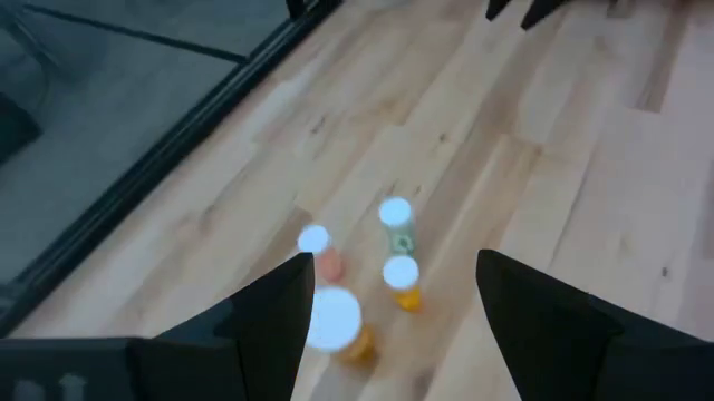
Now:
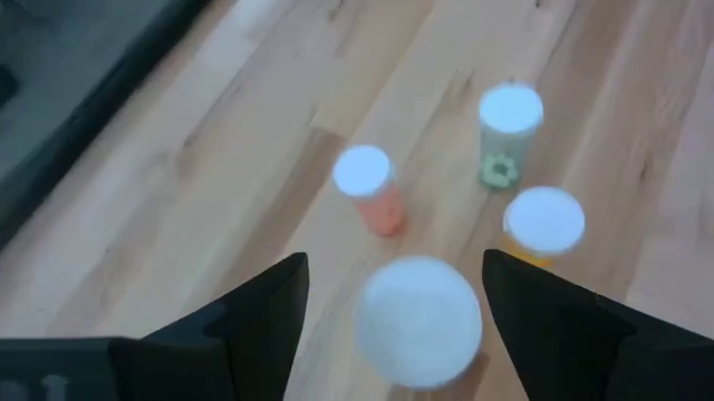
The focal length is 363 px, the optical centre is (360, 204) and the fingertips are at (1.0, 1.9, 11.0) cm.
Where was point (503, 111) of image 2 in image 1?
[391, 214]
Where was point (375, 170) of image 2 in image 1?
[320, 241]
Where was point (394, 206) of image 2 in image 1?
[335, 262]
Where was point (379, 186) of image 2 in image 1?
[323, 249]
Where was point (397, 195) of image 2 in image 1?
[338, 256]
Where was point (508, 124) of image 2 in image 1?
[392, 221]
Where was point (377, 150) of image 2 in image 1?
[323, 229]
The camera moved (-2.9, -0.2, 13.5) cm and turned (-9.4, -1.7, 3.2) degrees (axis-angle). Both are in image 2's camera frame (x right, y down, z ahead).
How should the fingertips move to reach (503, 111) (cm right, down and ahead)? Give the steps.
Match in image 1: (391, 214)
Lens distortion: small
Corrected for the turn = (391, 214) rotated by (9.4, 1.7, -3.2) degrees = (401, 152)
Disparity in x = 401 - 503 = -102 px
Pixels from centre = 401 - 360 = 41 px
Depth = (focal length * move right - pixels from centre * move ahead) / disparity = (363 * (-2.9) - 41 * 13.5) / (-102) = (-1052.7 - 553.5) / (-102) = -1606.2 / (-102) = 15.7 cm
Right of the camera = (x - centre x) * depth / focal length = (503 - 360) * 15.7 / 363 = 6.2 cm
Down from the camera = (y - centre y) * depth / focal length = (111 - 204) * 15.7 / 363 = -4.0 cm
Offset = (right, down, depth) - fingertips = (6.2, -4.0, 15.7) - (1.0, 1.9, 11.0) = (5.2, -5.9, 4.7) cm
Is that point where the fingertips would close? no
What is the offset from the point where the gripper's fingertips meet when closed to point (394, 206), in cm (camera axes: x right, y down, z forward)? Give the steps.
Match in image 1: (335, 262)
Lens distortion: small
Corrected for the turn = (335, 262) rotated by (9.4, 1.7, -3.2) degrees = (348, 203)
Disparity in x = 348 - 394 = -46 px
Pixels from centre = 348 - 360 = -12 px
Depth = (focal length * move right - pixels from centre * move ahead) / disparity = (363 * (-2.9) - (-12) * 13.5) / (-46) = (-1052.7 - (-162)) / (-46) = -890.7 / (-46) = 19.4 cm
Right of the camera = (x - centre x) * depth / focal length = (394 - 360) * 19.4 / 363 = 1.8 cm
Down from the camera = (y - centre y) * depth / focal length = (206 - 204) * 19.4 / 363 = 0.1 cm
Offset = (right, down, depth) - fingertips = (1.8, 0.1, 19.4) - (1.0, 1.9, 11.0) = (0.8, -1.8, 8.4) cm
Is that point where the fingertips would close? no
